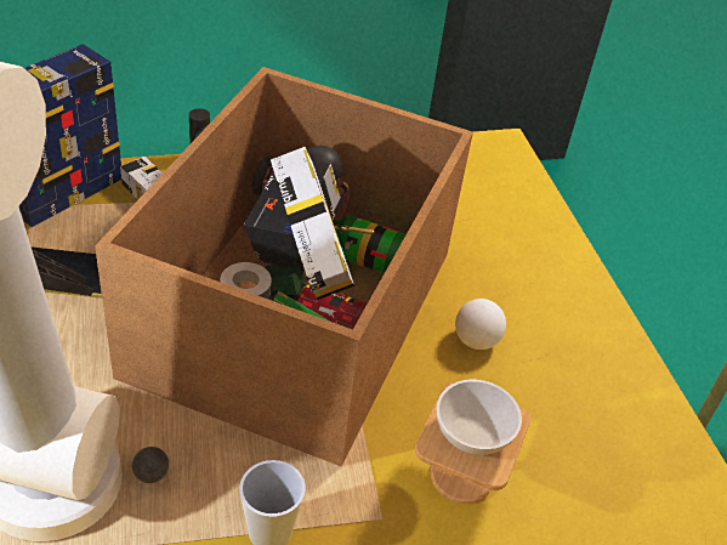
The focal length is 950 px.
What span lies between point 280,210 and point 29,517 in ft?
1.432

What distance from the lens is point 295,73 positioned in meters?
2.927

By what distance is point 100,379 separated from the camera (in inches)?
45.43

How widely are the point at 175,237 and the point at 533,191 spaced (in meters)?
0.611

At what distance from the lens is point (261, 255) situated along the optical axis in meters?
1.181

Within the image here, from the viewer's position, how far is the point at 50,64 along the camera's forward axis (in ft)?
4.138

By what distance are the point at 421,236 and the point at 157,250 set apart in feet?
1.029

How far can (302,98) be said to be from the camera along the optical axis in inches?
50.18

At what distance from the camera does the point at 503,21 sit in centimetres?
235.1

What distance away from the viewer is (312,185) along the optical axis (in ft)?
3.653

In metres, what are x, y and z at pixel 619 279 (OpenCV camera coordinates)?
(0.654, 0.019, 2.393)

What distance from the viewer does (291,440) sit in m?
1.098

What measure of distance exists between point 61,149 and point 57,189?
2.51 inches

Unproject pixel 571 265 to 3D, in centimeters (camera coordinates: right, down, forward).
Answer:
(30.6, -1.1, 138.4)

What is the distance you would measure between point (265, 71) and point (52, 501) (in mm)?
611

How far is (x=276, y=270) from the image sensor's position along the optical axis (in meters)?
1.178

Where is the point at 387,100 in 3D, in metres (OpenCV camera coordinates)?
(0.074, -0.525, 2.872)
